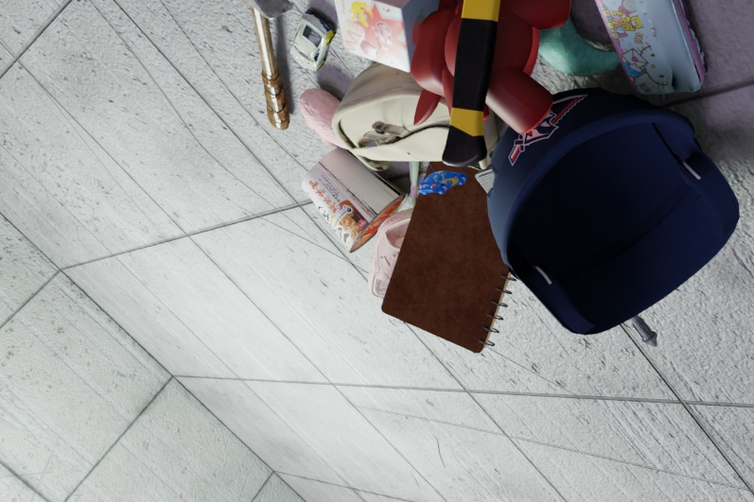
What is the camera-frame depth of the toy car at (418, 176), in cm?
108.2
